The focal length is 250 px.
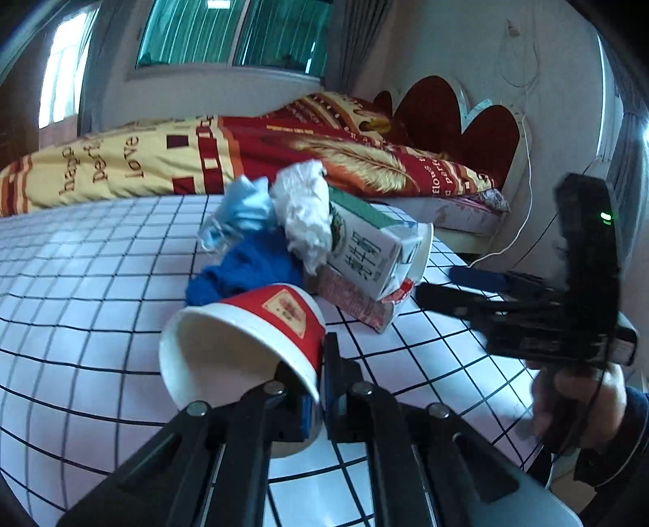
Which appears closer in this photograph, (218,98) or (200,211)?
(200,211)

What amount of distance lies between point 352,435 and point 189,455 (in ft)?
0.16

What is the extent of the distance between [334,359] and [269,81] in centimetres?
203.7

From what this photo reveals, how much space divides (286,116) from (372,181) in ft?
3.97

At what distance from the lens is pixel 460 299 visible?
0.13 meters

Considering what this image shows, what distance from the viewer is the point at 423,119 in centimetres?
118.4

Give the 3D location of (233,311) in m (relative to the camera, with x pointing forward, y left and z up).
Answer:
(0.089, 0.031, -0.013)

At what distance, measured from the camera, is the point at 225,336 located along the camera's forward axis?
0.394 ft

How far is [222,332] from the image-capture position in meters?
0.12

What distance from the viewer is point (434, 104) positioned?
1.09 metres

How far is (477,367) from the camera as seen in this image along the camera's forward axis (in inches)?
7.47

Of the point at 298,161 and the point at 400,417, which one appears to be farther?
the point at 298,161

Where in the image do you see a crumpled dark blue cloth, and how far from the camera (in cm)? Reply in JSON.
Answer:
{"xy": [247, 267], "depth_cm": 16.4}

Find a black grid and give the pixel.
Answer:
(101,283)

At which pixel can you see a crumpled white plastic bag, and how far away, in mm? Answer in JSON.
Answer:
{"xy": [304, 211], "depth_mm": 168}

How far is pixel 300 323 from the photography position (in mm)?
116

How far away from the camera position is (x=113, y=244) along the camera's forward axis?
9.34 inches

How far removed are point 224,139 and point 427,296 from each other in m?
0.47

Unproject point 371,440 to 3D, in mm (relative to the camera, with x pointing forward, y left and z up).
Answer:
(57, -15, -46)

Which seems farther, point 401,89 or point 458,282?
point 401,89
